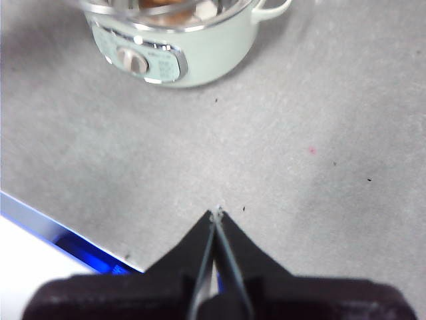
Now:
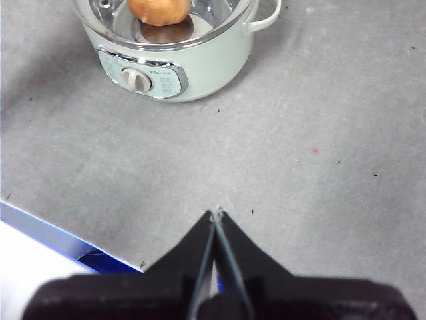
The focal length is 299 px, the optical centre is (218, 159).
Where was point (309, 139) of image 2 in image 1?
[307, 138]
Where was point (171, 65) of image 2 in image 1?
[171, 47]
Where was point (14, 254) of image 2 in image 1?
out of view
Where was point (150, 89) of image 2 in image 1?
[147, 71]
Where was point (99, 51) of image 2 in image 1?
[93, 25]
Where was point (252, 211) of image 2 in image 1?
[244, 208]
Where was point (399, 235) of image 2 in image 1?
[386, 241]
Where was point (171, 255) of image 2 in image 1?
on the gripper
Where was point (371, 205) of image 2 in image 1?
[362, 210]
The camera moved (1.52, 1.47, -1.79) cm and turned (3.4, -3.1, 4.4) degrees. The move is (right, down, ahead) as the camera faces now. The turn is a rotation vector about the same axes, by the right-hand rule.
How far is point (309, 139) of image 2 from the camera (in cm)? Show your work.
In image 1: (307, 138)
Lens distortion: small
Without the rotation = (307, 138) rotated by (-3.4, 3.1, -4.4) degrees = (323, 148)
Disparity in x = 323 - 309 = 14 px
Pixels from centre = 323 - 218 = 105 px
Depth = (focal length * move right - pixels from centre * move ahead) / disparity = (299 * 1.52 - 105 * (-1.79)) / 14 = (454.48 - (-187.95)) / 14 = 642.43 / 14 = 45.9 cm
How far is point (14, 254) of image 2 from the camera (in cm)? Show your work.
In image 1: out of view, so can't triangulate
Depth by eye: about 40.6 cm
